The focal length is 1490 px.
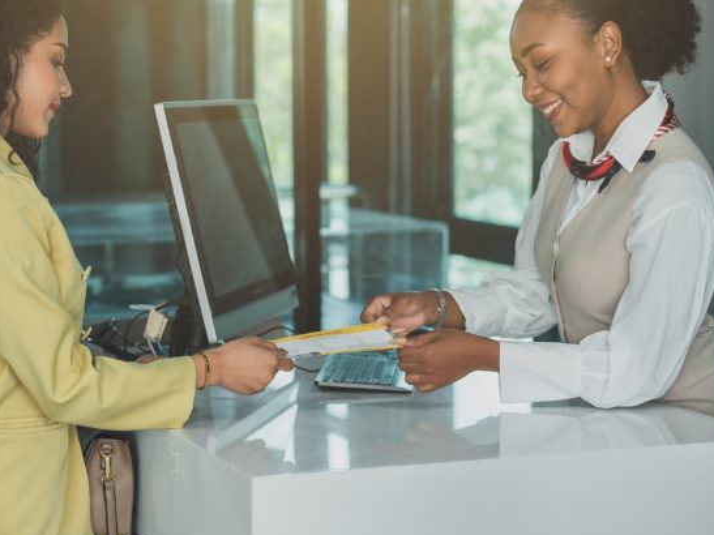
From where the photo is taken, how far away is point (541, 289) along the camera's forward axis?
9.84 ft

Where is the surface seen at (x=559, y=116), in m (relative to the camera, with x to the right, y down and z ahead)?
(0.35, -0.26, 2.64)

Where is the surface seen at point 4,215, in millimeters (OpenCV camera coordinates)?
(-495, -72, 2068)

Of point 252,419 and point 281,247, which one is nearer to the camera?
point 252,419

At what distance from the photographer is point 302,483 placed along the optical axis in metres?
2.05

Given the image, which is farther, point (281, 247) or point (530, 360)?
point (281, 247)

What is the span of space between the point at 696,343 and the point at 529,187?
2.48 metres

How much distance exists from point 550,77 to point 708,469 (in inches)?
28.9

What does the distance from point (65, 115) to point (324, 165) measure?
0.96 metres

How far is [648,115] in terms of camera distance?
257 centimetres

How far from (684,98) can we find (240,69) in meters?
1.44

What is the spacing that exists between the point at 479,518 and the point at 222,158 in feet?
3.92

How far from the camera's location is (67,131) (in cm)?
463

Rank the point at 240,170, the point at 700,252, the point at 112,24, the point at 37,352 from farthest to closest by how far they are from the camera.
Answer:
the point at 112,24 > the point at 240,170 > the point at 700,252 > the point at 37,352

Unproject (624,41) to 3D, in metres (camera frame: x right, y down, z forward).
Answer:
(0.46, -0.39, 2.62)

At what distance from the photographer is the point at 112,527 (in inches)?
93.8

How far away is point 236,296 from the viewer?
300 cm

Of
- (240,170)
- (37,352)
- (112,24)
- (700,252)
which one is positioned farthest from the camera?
(112,24)

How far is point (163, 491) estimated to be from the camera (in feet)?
7.84

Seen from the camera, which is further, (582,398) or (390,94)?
(390,94)

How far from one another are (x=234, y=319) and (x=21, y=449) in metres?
0.82

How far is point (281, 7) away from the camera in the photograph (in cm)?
502

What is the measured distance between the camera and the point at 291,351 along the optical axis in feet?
8.18
